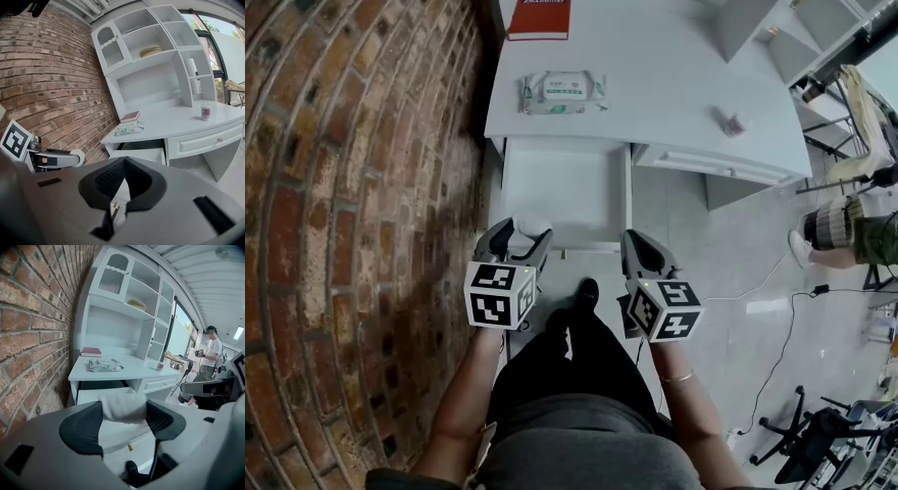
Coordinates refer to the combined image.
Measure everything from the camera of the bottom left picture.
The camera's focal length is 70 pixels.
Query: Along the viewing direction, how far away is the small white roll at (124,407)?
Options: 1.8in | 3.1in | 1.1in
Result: 3.1in
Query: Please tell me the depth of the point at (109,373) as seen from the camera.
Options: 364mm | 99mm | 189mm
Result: 364mm
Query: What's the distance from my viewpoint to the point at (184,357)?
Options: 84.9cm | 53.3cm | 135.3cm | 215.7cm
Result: 135.3cm
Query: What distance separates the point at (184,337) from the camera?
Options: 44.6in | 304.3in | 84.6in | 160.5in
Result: 84.6in
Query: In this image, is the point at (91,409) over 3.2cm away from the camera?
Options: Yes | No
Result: Yes
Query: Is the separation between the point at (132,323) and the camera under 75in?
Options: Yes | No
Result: Yes
